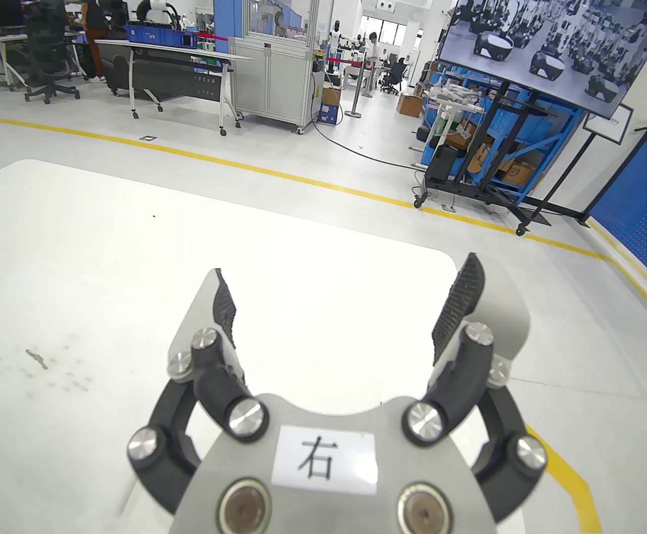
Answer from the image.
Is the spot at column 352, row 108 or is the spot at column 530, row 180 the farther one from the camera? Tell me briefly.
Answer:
The spot at column 352, row 108 is deeper.
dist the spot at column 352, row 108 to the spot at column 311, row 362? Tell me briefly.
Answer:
Looks like 472 centimetres.
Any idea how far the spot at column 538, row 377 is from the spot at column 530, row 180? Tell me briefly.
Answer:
Roughly 199 centimetres in a straight line.
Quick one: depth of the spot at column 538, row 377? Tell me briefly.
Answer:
About 111 centimetres from the camera.
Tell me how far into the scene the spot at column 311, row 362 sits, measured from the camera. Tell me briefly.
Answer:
Its depth is about 30 centimetres.
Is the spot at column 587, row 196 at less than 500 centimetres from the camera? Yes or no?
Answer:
Yes
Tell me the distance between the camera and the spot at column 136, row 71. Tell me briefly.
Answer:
Around 241 centimetres.
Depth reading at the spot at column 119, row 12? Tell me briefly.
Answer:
The spot at column 119, row 12 sits about 252 centimetres away.
